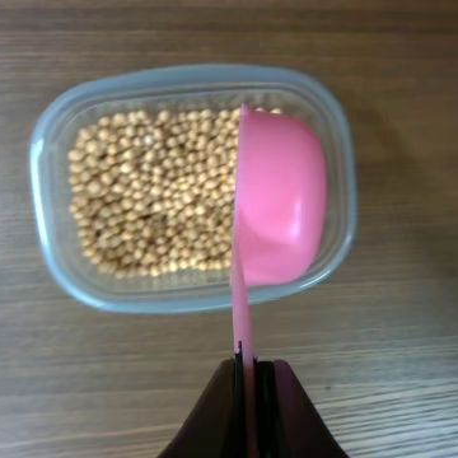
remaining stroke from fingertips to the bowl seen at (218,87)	0.148 m
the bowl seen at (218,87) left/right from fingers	0.020 m to the left
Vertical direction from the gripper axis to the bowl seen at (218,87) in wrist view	up
